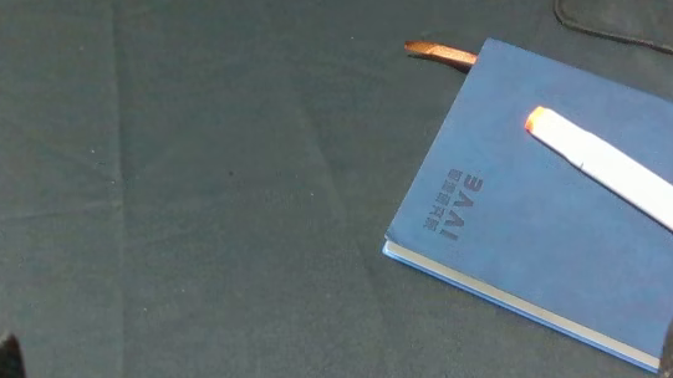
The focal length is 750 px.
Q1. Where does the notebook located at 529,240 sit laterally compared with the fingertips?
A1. right 10.6 cm

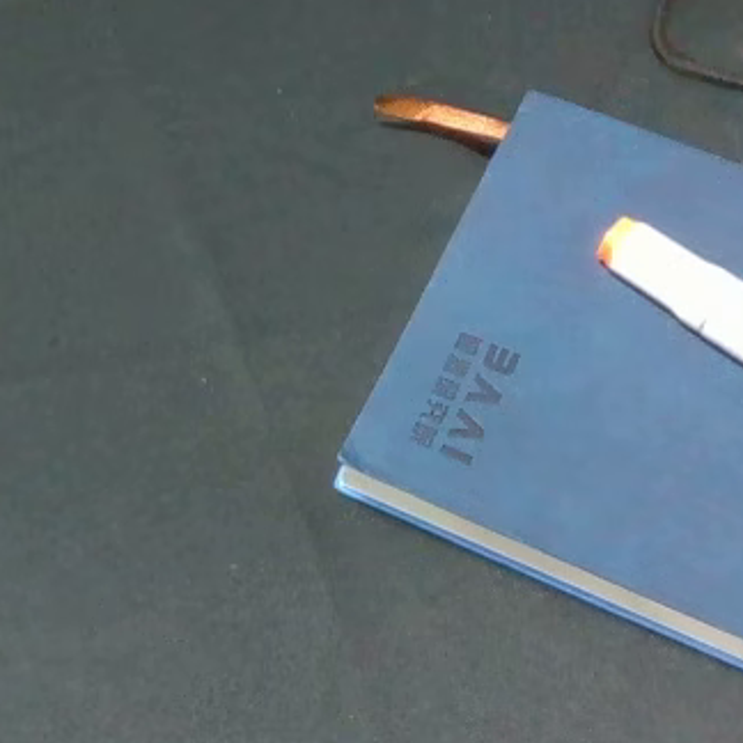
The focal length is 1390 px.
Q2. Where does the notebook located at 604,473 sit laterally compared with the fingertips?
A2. right 10.6 cm

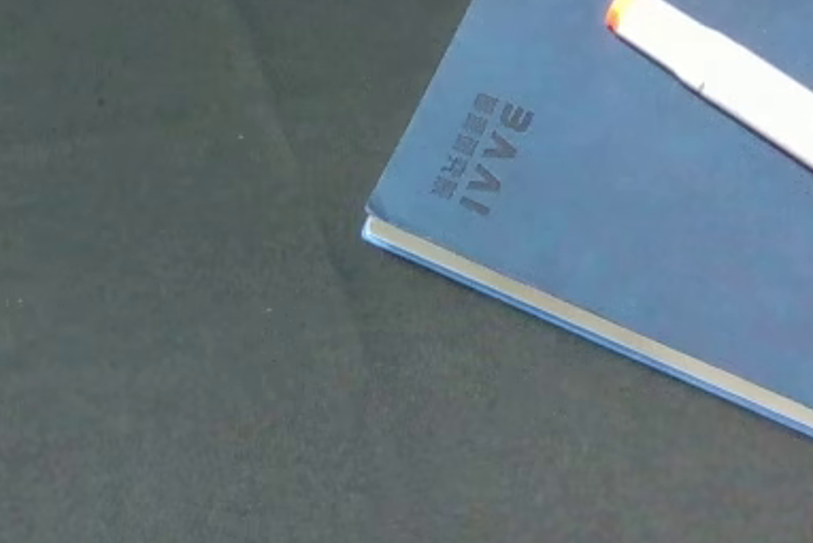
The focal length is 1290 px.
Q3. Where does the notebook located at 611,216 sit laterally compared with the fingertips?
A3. right 10.6 cm

